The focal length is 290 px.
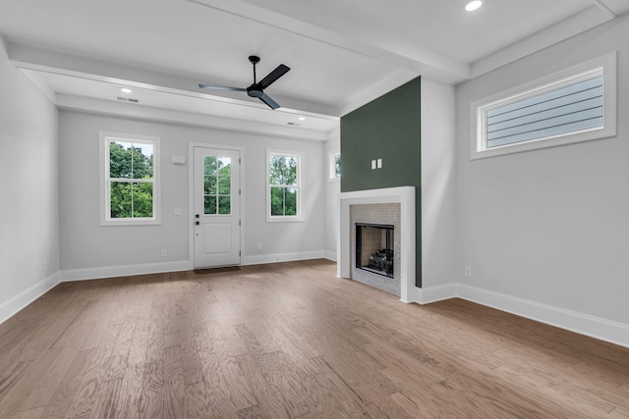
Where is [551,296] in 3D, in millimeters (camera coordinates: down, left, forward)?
(892, -2422, 3004)

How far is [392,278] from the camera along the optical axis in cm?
420

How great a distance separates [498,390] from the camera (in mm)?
1911

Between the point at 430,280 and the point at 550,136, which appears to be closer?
the point at 550,136

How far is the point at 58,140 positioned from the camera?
4770mm

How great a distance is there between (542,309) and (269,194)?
4959mm

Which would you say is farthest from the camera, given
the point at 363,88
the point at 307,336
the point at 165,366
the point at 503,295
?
the point at 363,88

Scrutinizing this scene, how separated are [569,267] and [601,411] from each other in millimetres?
1562

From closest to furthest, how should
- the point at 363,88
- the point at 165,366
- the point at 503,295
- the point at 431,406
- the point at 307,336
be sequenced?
the point at 431,406 → the point at 165,366 → the point at 307,336 → the point at 503,295 → the point at 363,88

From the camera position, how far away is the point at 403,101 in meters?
3.94

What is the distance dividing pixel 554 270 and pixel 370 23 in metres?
3.10

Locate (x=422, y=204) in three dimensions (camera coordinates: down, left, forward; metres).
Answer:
(-0.06, -1.36, 3.71)

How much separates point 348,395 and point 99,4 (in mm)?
3747

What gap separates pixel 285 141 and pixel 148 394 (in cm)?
546

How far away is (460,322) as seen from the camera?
3.06m

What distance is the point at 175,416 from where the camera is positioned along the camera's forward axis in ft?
5.45

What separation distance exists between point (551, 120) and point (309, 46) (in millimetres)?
2693

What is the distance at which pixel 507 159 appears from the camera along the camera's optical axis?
3383 mm

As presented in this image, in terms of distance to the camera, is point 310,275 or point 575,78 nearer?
point 575,78

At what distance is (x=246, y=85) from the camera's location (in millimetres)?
4348

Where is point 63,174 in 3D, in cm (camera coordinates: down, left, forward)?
(-58, 410, 481)

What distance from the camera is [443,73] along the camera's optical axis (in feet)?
11.7

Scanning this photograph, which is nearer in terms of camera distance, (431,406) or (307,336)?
(431,406)
